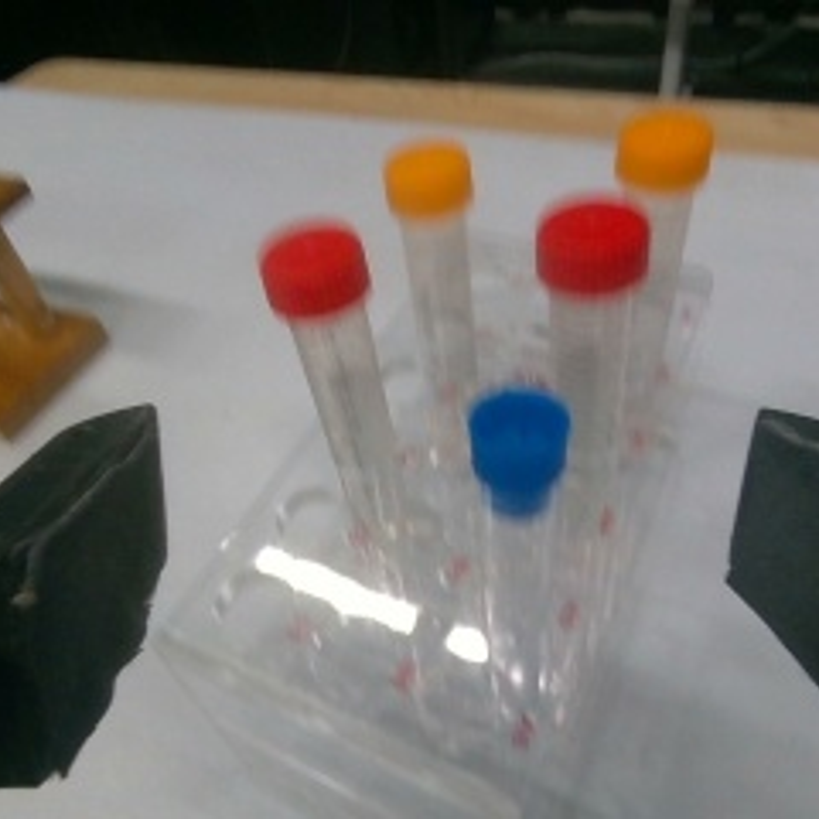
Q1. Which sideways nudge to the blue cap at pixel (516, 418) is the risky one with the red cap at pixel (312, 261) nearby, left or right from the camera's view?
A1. left

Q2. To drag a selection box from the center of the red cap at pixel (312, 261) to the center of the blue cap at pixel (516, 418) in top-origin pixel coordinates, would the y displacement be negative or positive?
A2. positive

